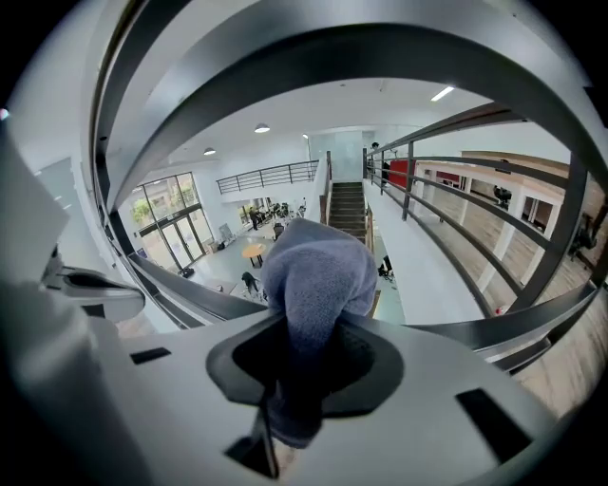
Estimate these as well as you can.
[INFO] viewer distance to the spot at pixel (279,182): 630 centimetres.
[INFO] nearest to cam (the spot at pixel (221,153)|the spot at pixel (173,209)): The spot at pixel (173,209).
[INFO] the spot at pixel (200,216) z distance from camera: 670 centimetres.
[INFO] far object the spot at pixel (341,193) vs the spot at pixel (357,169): The spot at pixel (357,169).
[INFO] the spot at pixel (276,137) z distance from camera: 544 centimetres.
